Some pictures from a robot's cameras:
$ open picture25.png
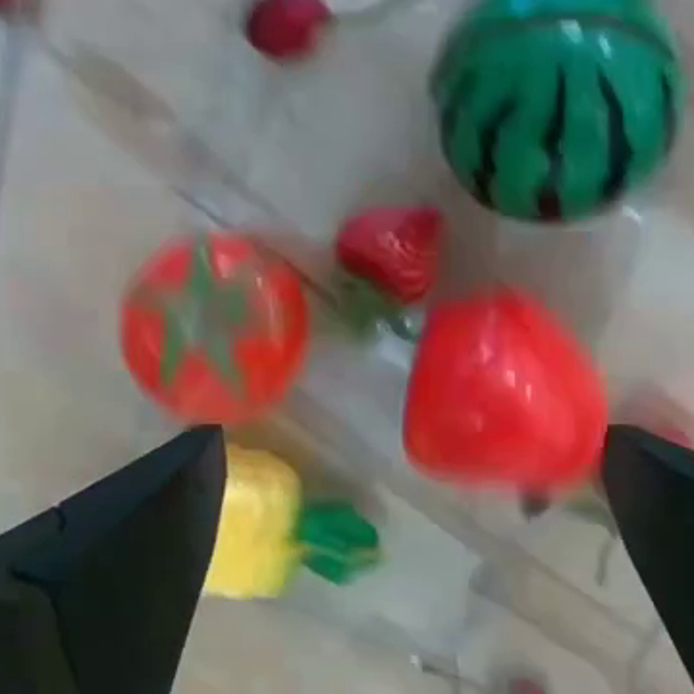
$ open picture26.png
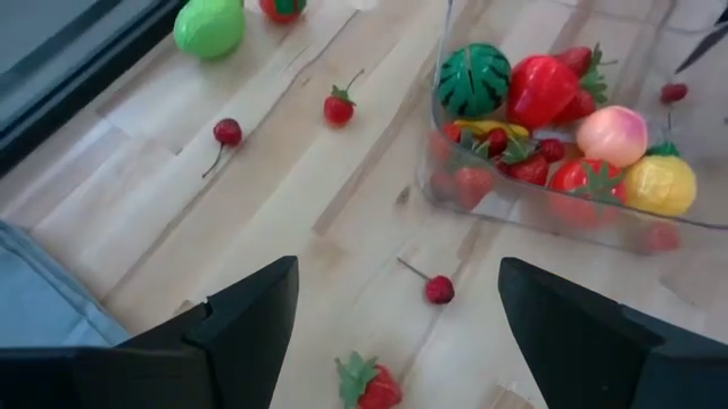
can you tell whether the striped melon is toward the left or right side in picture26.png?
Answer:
Right.
